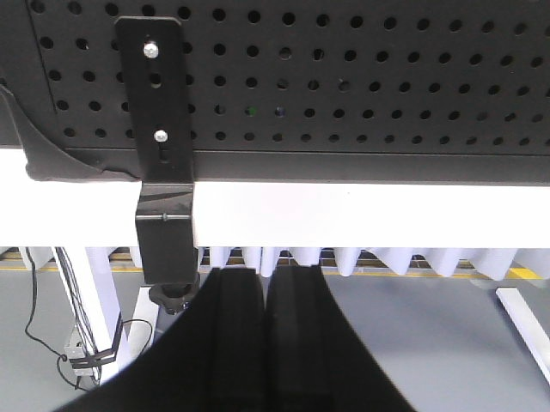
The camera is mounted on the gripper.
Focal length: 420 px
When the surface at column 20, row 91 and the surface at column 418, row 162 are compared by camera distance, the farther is the surface at column 418, row 162.
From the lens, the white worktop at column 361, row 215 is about 255 mm away.
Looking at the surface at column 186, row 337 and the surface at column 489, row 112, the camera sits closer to the surface at column 186, row 337.
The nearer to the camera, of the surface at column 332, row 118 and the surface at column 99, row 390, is the surface at column 99, row 390.
